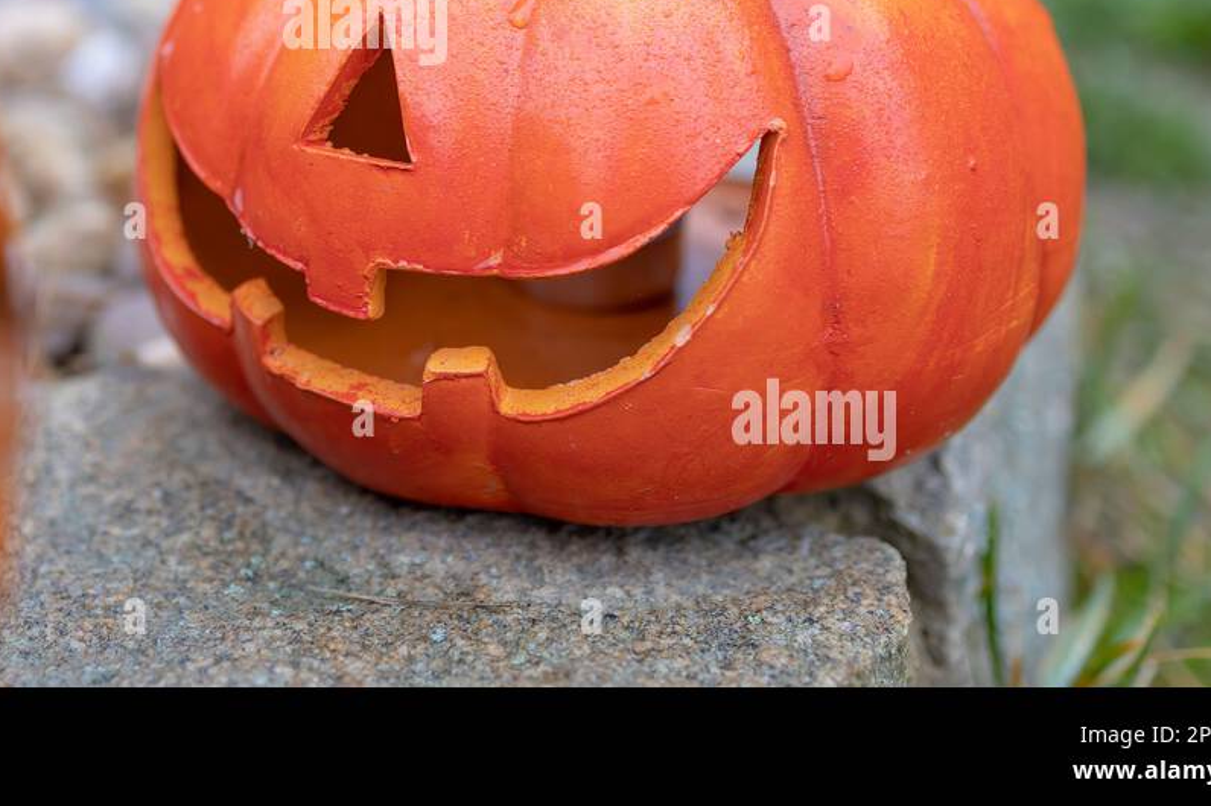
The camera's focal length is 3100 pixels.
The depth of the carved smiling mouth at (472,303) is 24 inches.
